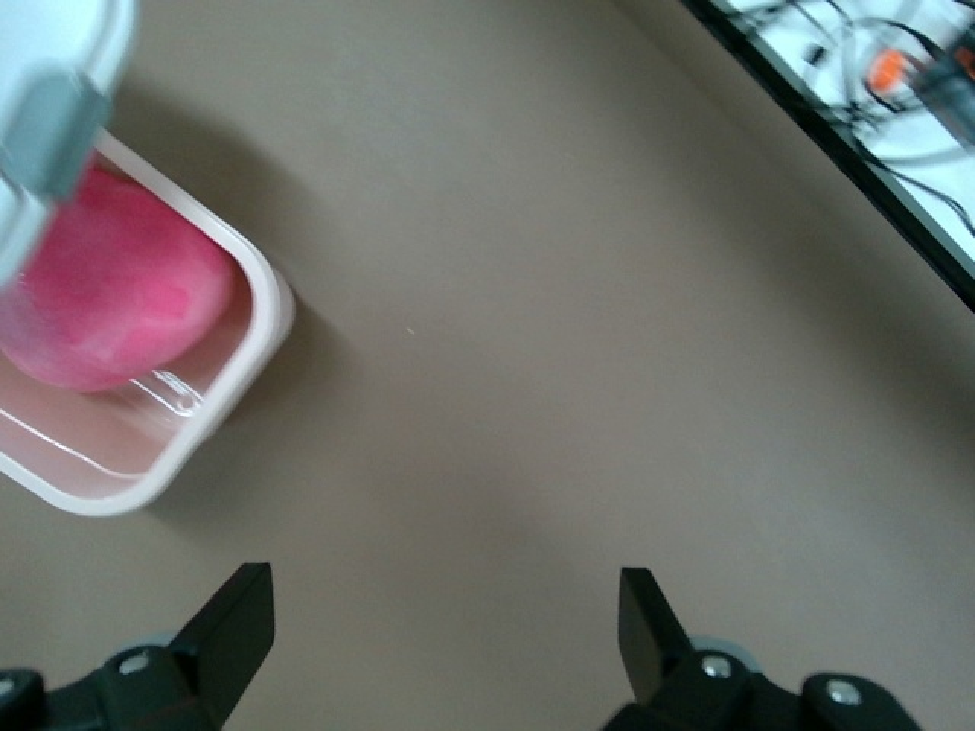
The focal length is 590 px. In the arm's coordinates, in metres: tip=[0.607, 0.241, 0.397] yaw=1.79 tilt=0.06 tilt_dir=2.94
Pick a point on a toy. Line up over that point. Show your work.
Toy: pixel (107, 291)
Where the gripper would land: (466, 404)
Error right in the image ≈ -0.261 m
Error up in the image ≈ 0.104 m
Image right, in the arm's axes = (cos(yaw), sin(yaw)) = (cos(1.79), sin(1.79)) = (-0.217, 0.976)
Image up, in the arm's axes = (-sin(yaw), cos(yaw)) = (-0.976, -0.217)
Move = error right * image right + error up * image up = -0.261 * (-0.217, 0.976) + 0.104 * (-0.976, -0.217) = (-0.045, -0.277) m
Target = tip + move = (0.607, 0.241) + (-0.045, -0.277) = (0.562, -0.036) m
Distance to move = sqrt((-0.045)^2 + (-0.277)^2) = 0.281 m
Lined up to begin with (within 0.02 m)? 0.281 >= 0.02, so no
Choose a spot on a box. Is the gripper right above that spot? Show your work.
Box: pixel (246, 367)
Where the gripper would land: (466, 404)
Error right in the image ≈ -0.149 m
Error up in the image ≈ 0.048 m
Image right, in the arm's axes = (cos(yaw), sin(yaw)) = (cos(1.79), sin(1.79)) = (-0.217, 0.976)
Image up, in the arm's axes = (-sin(yaw), cos(yaw)) = (-0.976, -0.217)
Move = error right * image right + error up * image up = -0.149 * (-0.217, 0.976) + 0.048 * (-0.976, -0.217) = (-0.015, -0.156) m
Target = tip + move = (0.607, 0.241) + (-0.015, -0.156) = (0.592, 0.085) m
Distance to move = sqrt((-0.015)^2 + (-0.156)^2) = 0.157 m
Lined up (within 0.02 m)? 0.157 >= 0.02, so no
